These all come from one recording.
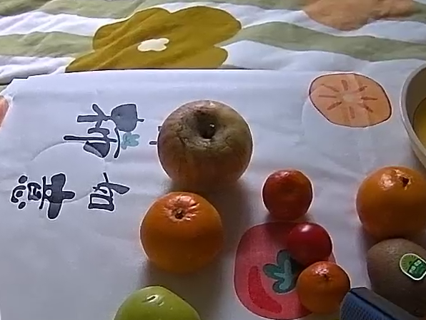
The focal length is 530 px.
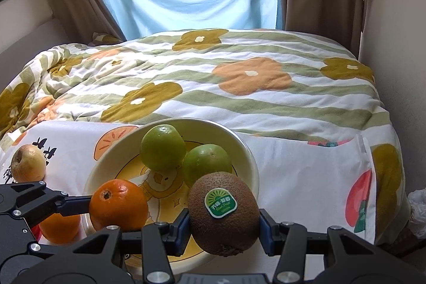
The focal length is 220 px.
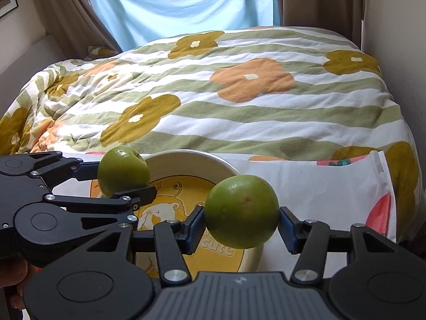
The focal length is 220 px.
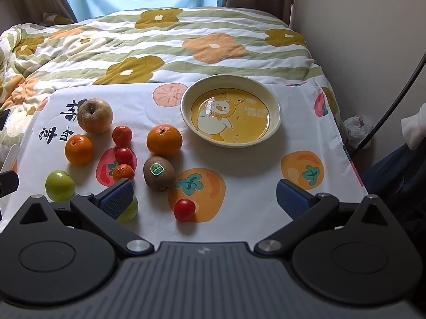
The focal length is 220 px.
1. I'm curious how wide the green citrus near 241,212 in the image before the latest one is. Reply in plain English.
Maybe 0.044 metres.
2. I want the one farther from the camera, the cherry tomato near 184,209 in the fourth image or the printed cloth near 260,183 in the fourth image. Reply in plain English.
Farther: the printed cloth
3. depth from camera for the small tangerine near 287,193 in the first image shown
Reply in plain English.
About 0.392 metres.
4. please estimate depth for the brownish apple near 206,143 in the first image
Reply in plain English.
0.393 metres.
